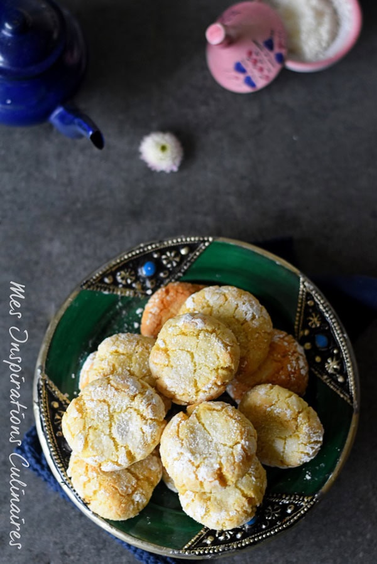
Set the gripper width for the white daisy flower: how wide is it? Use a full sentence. From the image, the width of the white daisy flower is estimated at 28 millimeters.
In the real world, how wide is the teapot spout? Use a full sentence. The breadth of the teapot spout is about 17 millimeters.
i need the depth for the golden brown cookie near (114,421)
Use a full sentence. The distance from the camera to the golden brown cookie near (114,421) is 460 millimeters.
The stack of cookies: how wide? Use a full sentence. The true width of the stack of cookies is 147 millimeters.
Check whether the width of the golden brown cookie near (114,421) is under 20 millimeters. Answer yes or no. No
